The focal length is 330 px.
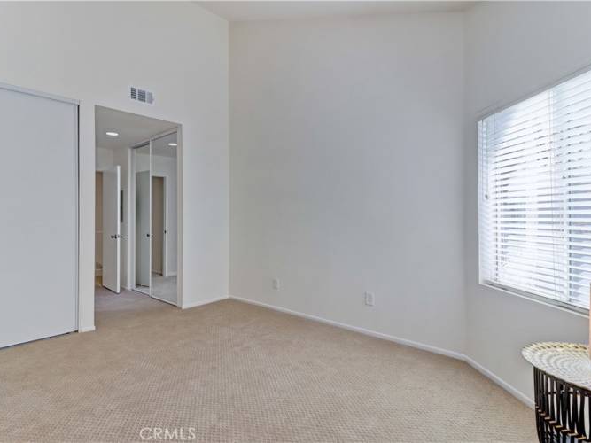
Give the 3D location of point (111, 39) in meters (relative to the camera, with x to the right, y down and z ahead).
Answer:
(-2.05, -2.02, 3.55)

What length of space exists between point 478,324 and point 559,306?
31.0 inches

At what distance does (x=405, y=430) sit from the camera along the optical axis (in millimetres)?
1976

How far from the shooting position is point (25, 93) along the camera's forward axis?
9.75 feet

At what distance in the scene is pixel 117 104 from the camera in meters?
3.60

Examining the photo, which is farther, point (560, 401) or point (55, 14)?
point (55, 14)

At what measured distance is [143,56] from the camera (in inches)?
152

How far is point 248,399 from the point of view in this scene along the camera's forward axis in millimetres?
2221

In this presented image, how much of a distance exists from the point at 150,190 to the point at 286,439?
4.22 meters

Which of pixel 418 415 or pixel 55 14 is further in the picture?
pixel 55 14

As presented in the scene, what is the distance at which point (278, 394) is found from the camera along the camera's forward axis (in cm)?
230

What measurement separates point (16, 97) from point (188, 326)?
282cm

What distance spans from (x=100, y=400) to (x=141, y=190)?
392cm

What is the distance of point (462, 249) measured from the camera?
3032 millimetres

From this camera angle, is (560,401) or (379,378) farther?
(379,378)

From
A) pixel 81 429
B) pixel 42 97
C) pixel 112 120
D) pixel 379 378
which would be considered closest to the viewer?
pixel 81 429

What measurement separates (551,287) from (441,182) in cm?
121

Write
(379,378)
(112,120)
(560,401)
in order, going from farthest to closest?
(112,120)
(379,378)
(560,401)

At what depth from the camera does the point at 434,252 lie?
3.17m

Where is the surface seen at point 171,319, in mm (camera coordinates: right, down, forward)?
(-1495, 1175, 3878)

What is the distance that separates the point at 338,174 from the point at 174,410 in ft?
9.05

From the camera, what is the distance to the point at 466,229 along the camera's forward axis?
3.01m

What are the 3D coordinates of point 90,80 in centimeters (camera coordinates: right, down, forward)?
(-218, -150, 339)
